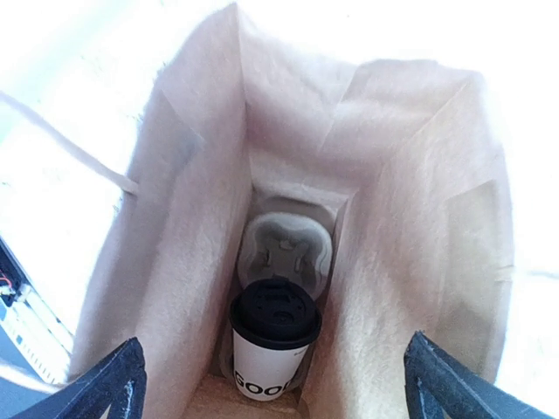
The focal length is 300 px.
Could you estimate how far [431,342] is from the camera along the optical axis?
82mm

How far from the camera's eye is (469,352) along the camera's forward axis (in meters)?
0.09

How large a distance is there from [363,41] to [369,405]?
7.97 inches

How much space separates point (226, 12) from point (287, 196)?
0.26m

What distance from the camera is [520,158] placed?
9.3cm

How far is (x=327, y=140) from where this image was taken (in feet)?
0.65

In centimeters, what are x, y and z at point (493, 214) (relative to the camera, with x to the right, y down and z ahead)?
(9.0, 0.3, 10.1)

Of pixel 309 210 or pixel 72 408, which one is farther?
pixel 309 210

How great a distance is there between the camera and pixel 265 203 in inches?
14.26

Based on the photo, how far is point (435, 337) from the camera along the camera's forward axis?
120 mm

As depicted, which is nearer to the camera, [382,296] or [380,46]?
[380,46]

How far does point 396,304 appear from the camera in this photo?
166 mm

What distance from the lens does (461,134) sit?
12.5cm

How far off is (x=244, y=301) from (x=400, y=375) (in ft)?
0.51

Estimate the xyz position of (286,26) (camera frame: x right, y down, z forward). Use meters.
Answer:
(0.006, -0.077, 0.113)

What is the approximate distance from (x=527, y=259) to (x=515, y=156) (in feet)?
0.14

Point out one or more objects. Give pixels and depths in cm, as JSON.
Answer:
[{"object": "pulp cup carrier", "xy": [286, 247], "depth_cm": 35.1}, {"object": "takeout coffee", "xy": [272, 342], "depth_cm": 23.4}]

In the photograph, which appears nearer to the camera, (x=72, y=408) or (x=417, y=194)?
(x=72, y=408)
